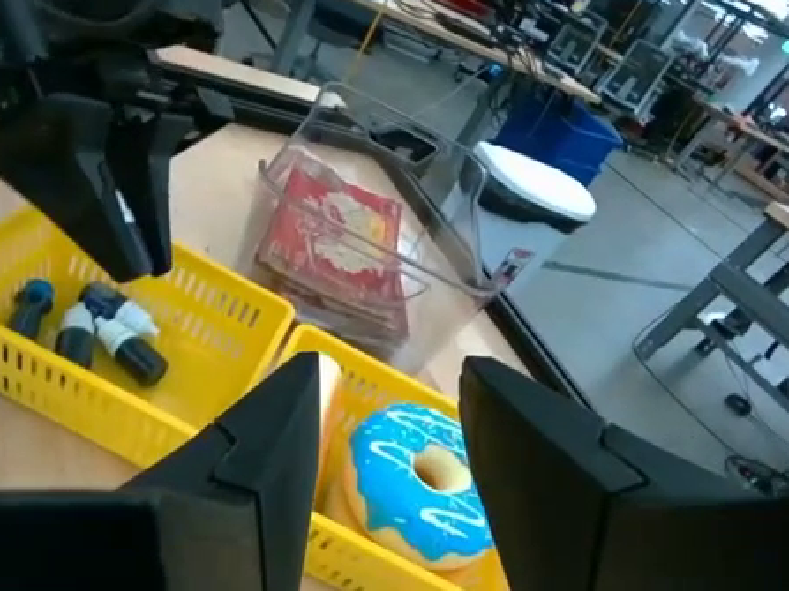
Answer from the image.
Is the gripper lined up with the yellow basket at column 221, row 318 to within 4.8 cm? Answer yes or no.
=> No.
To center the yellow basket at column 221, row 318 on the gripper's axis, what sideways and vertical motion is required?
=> Move 7.6 cm to the left and 8.5 cm down.
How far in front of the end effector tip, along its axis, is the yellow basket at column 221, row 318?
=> 21.0 cm ahead.
